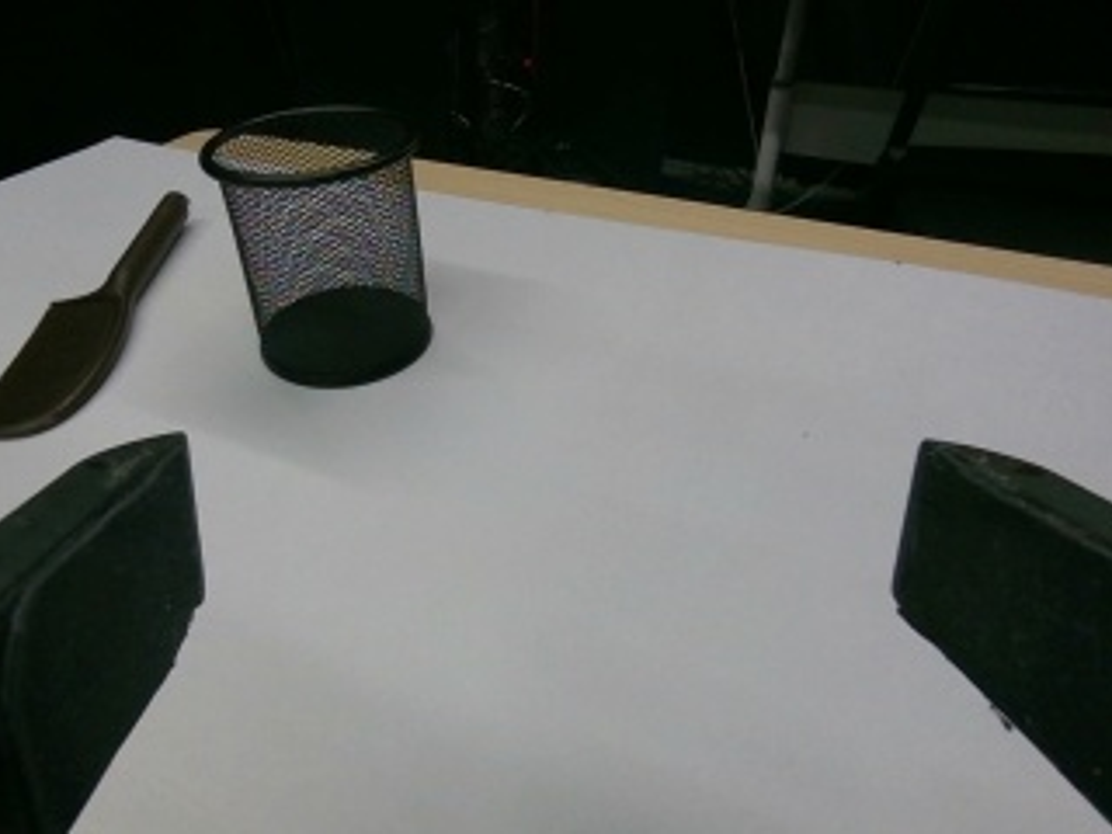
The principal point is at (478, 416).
[request] How many cm is the handle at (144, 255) from the camera along each axis? The axes are x right, y down, z forward; give signed x, y, z.
[reply] (-18.7, -9.0, 42.3)
[request] Along the camera axes (x right, y down, z forward), how far is the cup from the camera in each direction? Give signed values in cm.
[reply] (-5.5, -5.9, 30.7)
